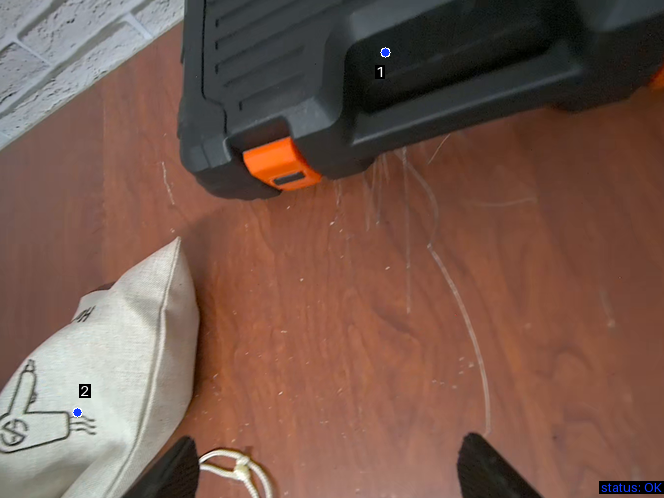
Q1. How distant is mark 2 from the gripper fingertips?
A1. approx. 24.2 cm

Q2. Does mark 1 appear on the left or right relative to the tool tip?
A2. right

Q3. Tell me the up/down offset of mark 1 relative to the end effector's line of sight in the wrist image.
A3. up by 10.5 cm

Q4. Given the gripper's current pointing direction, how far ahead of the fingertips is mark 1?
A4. approx. 16.2 cm

